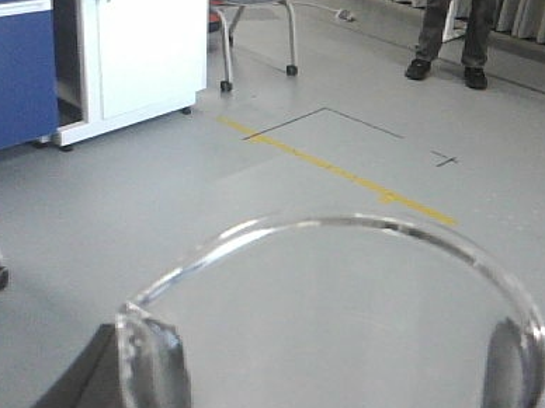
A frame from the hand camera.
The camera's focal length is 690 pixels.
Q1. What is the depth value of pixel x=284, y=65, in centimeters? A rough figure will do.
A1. I'd estimate 359 centimeters.

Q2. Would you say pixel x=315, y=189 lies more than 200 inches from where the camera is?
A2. no

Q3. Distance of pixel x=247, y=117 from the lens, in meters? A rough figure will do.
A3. That's 2.96 meters.

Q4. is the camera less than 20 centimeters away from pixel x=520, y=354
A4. yes

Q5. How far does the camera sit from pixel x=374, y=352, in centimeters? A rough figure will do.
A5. It's about 12 centimeters away.

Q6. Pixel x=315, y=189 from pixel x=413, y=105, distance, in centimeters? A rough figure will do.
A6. approx 104 centimeters

